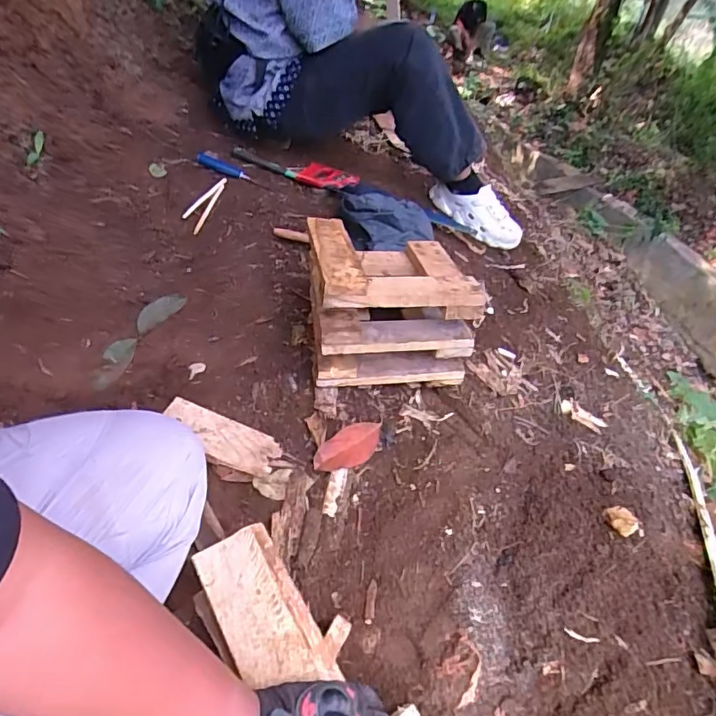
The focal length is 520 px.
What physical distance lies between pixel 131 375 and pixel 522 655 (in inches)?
25.30

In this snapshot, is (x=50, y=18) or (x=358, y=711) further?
(x=50, y=18)

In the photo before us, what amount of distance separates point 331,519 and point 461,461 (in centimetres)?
22.0

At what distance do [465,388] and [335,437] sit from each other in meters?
0.256

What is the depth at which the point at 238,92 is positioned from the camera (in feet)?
4.035

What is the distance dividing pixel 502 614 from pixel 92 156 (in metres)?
1.115

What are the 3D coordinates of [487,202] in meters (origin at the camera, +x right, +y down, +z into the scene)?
(0.320, -0.386, 1.286)

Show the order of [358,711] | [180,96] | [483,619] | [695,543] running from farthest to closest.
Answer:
[180,96] > [695,543] > [483,619] > [358,711]

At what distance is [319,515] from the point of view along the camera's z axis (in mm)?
652

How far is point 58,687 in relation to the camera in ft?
0.995

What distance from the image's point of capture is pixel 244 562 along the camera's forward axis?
52.6cm

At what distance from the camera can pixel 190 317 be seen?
2.872ft

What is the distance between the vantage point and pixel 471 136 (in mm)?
1199

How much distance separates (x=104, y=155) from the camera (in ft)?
3.614

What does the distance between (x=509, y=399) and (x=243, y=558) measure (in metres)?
0.552

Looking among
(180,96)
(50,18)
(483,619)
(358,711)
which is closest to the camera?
(358,711)

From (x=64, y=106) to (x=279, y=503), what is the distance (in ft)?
3.140

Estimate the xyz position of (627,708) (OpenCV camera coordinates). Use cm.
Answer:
(30.9, 40.2, 59.5)

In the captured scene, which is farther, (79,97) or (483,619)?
(79,97)

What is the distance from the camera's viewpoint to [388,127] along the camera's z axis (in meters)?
1.496

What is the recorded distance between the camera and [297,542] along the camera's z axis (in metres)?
0.648

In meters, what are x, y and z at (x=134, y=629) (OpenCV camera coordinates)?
(-0.141, 0.171, 0.326)

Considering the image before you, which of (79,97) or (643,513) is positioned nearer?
(643,513)
